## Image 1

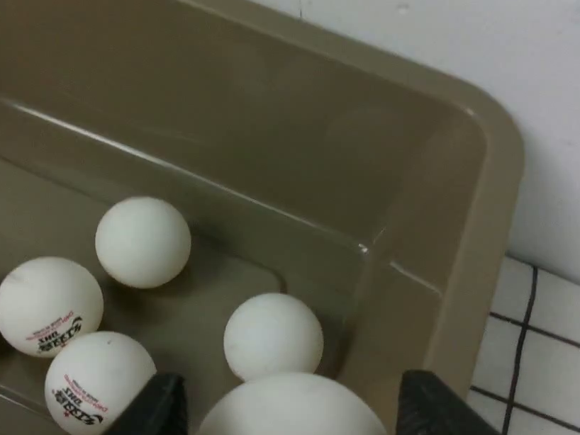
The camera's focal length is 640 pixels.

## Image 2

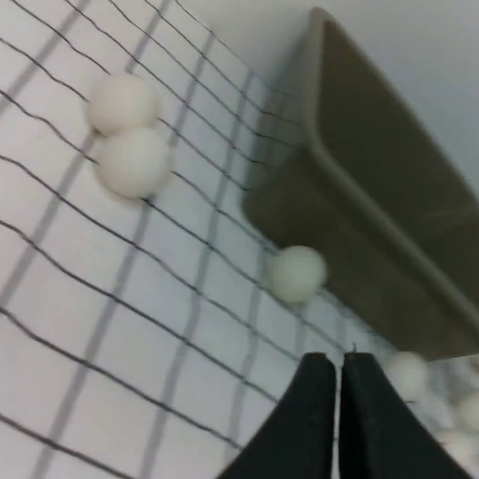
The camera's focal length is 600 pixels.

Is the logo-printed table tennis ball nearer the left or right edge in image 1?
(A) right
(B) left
B
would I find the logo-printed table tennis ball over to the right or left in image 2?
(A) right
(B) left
B
